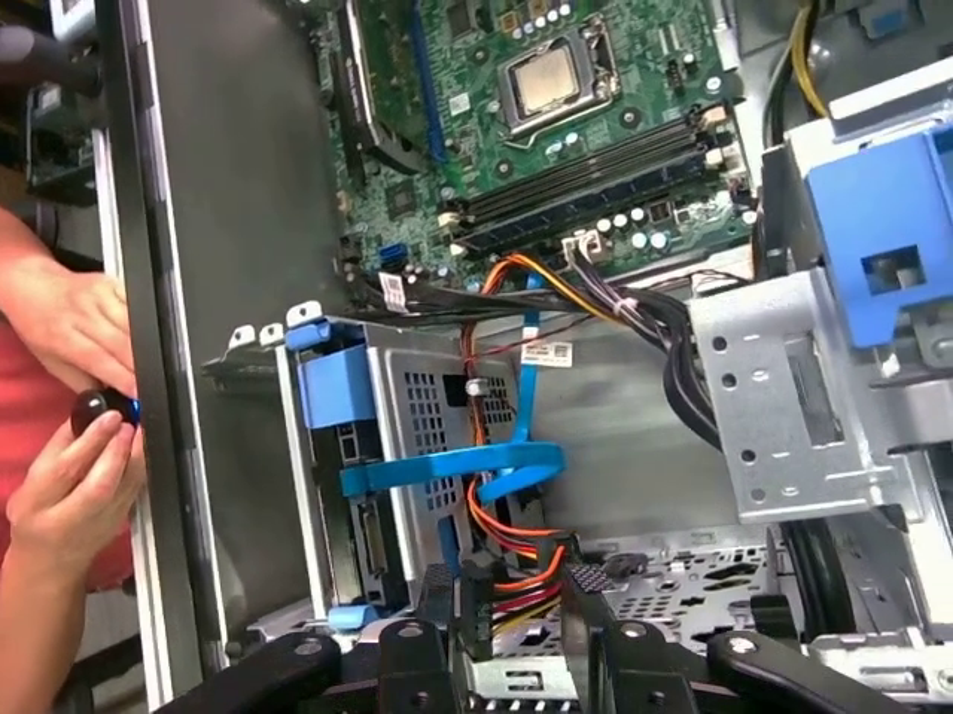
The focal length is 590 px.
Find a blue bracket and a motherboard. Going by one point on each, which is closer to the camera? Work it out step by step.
Blue bracket: pixel (882, 197), depth ≈ 13.6 cm
Motherboard: pixel (541, 127), depth ≈ 34.0 cm
Depths: 13.6 < 34.0
Closer to the camera: blue bracket
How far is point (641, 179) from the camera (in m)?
0.296
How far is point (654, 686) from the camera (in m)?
0.092
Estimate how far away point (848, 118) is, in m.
0.144
